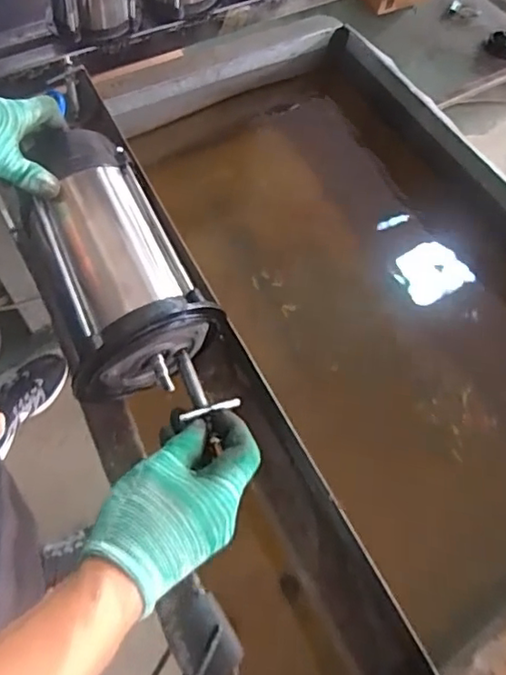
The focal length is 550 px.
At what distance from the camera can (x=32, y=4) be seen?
0.753 metres

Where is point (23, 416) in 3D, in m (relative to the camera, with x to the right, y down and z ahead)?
(-0.492, 0.136, 1.263)

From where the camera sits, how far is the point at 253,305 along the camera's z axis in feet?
2.643

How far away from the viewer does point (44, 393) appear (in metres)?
1.292

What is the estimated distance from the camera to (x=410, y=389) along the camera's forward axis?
0.774 m

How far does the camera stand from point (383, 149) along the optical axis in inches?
32.96

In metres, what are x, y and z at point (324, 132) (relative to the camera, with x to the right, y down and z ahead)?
(0.123, -0.351, 0.858)

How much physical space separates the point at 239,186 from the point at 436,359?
0.391 meters

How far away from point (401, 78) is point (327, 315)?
37.2 cm

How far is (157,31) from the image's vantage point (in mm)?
747

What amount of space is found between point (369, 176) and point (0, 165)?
0.580m

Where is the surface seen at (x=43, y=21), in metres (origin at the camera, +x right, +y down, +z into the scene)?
(-0.317, -0.479, 0.718)

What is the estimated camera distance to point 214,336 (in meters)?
0.574

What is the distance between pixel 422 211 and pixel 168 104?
0.423 metres

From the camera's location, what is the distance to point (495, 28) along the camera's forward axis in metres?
1.836

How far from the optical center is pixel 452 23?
1925 millimetres
